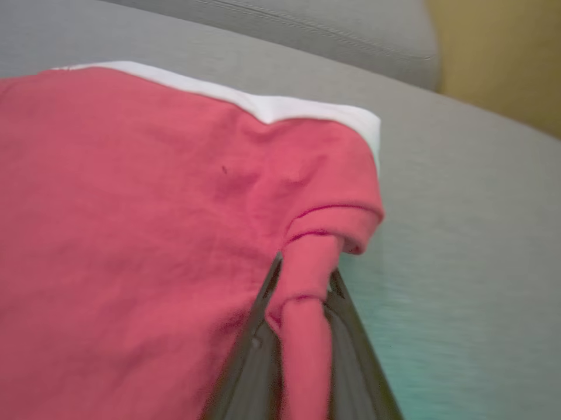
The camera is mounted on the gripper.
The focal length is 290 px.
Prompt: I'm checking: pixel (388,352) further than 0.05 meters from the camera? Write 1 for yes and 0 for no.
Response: 1

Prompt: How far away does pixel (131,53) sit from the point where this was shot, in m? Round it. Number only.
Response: 0.19

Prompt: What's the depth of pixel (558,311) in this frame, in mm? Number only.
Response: 133

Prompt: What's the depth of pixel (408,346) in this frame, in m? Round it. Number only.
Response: 0.11

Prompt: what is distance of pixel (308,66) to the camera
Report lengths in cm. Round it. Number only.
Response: 23

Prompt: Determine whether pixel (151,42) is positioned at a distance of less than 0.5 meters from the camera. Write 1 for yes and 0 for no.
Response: 1

